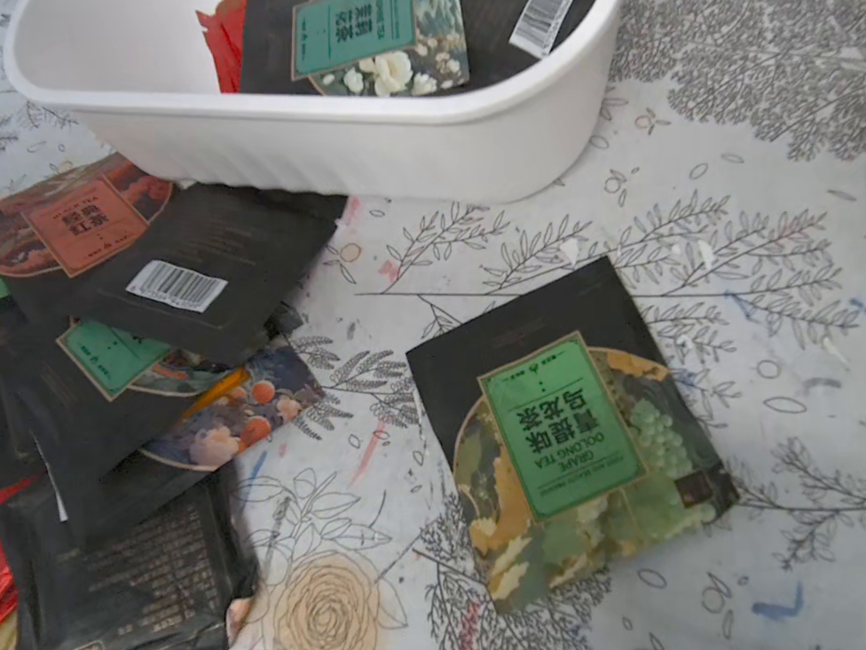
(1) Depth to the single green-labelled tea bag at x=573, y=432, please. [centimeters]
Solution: Depth: 18.8 centimeters.
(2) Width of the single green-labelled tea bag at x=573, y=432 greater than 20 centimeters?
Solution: nope
